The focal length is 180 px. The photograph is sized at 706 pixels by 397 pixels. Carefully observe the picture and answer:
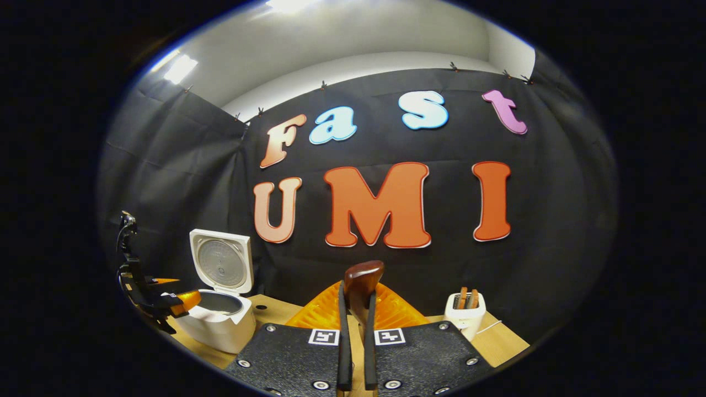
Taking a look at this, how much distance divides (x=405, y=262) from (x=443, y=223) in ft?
0.599

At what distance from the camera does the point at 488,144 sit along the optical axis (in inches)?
17.76

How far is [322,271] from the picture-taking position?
0.591 m

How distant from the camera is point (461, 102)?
0.498 metres

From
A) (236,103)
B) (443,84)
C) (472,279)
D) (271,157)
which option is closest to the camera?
(472,279)

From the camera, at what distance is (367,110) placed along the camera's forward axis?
2.113ft

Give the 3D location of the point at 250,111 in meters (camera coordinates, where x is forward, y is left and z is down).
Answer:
(1.129, 0.892, -0.891)

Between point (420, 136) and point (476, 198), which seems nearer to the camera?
point (476, 198)

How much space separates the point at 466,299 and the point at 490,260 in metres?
0.163

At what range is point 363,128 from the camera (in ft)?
2.061

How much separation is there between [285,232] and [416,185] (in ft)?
1.705

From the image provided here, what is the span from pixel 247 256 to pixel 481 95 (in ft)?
3.671

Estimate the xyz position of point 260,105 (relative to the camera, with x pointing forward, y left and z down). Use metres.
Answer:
(1.087, 0.769, -0.900)

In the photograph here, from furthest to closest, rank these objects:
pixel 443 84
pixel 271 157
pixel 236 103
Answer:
pixel 236 103, pixel 271 157, pixel 443 84

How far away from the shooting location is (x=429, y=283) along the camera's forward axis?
486 mm

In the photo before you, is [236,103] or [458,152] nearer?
[458,152]

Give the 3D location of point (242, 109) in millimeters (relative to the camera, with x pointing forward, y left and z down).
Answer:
(1186, 1037, -986)

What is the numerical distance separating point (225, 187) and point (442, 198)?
45.36 inches

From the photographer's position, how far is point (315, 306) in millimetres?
95

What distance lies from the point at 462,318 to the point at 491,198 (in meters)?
0.414

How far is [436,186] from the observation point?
502 mm

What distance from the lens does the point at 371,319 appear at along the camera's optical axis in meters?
0.081

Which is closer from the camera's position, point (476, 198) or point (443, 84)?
point (476, 198)
